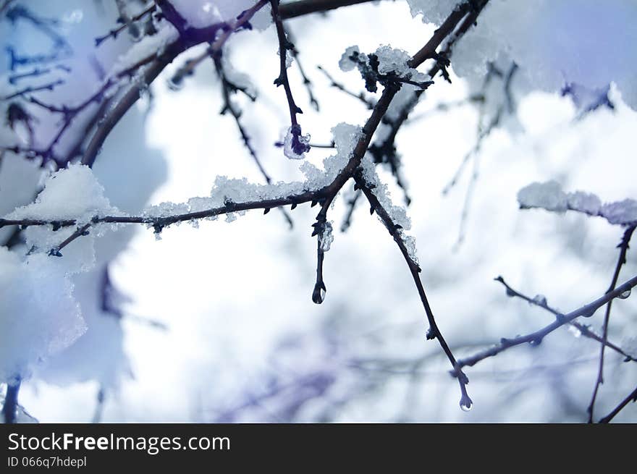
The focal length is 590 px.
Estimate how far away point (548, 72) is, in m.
0.380
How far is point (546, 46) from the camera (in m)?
0.376
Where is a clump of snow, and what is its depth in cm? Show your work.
Position in the image: (272, 190)
Edges: (144, 214), (359, 138)
Size in pixels = sqrt((359 - 144)**2 + (214 - 138)**2) = 228 px
Actual size ~ 11.1 cm
Depth = focal length * actual size / size in pixels = 590 * 11.1 / 228 = 28.7 cm
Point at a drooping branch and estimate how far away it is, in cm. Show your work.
Position in the image: (420, 288)
Edges: (359, 175), (472, 403)
Size in pixels = sqrt((472 - 359)**2 + (403 - 175)**2) = 254 px
Actual size ~ 11.6 cm
Depth = focal length * actual size / size in pixels = 590 * 11.6 / 254 = 26.9 cm
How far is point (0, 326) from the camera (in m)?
0.304
